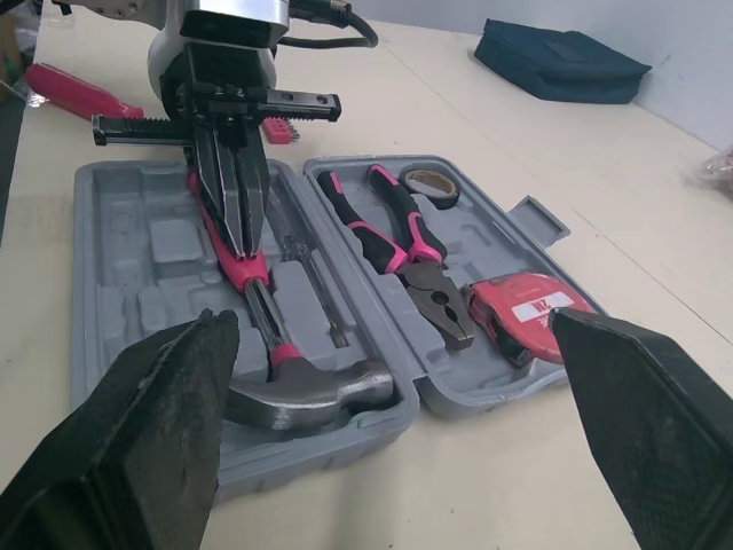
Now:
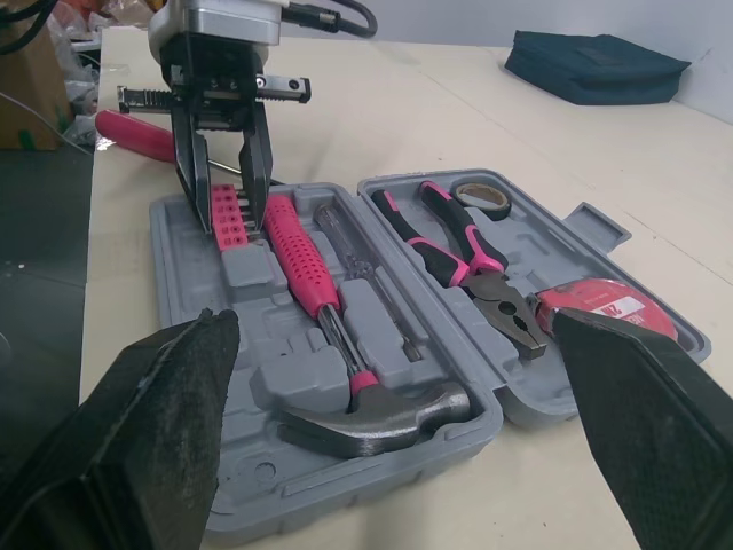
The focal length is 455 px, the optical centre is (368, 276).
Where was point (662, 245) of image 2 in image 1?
[602, 243]
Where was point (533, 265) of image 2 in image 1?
[472, 256]
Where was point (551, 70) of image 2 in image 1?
[518, 62]
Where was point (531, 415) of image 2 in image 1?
[450, 405]
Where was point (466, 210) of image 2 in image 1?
[413, 197]
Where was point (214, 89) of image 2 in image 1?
moved
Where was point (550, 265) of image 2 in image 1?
[490, 257]
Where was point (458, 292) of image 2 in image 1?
[393, 279]
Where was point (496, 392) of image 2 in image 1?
[416, 382]
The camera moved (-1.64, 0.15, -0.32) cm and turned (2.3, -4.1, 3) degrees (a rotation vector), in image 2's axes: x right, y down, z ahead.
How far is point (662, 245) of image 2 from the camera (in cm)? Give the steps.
Match in image 1: (602, 243)
Lens distortion: small
Without the rotation = (602, 243) rotated by (-2.3, 4.1, -3) degrees = (642, 247)
Disparity in x = 642 − 662 = -20 px
Pixels from centre = 642 − 368 = 274 px
Depth = (focal length × move right − pixels from centre × move ahead) ÷ disparity = (455 × (-1.64) − 274 × (-0.32)) ÷ (-20) = (-746.2 − (-87.68)) ÷ (-20) = -658.52 ÷ (-20) = 32.9 cm
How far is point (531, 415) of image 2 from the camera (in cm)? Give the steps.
Match in image 1: (450, 405)
Lens distortion: small
Without the rotation = (450, 405) rotated by (-2.3, 4.1, -3) degrees = (493, 422)
Disparity in x = 493 − 531 = -38 px
Pixels from centre = 493 − 368 = 125 px
Depth = (focal length × move right − pixels from centre × move ahead) ÷ disparity = (455 × (-1.64) − 125 × (-0.32)) ÷ (-38) = (-746.2 − (-40)) ÷ (-38) = -706.2 ÷ (-38) = 18.6 cm
